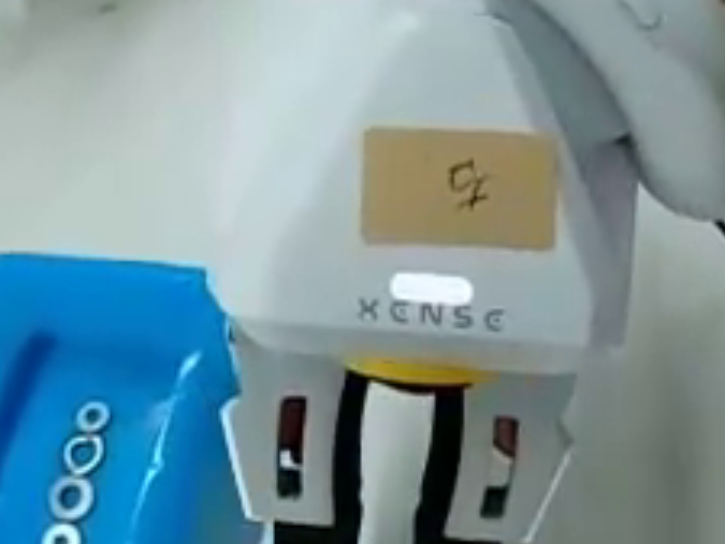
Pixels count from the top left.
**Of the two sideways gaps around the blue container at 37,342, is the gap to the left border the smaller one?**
yes

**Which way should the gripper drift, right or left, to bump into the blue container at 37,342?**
left

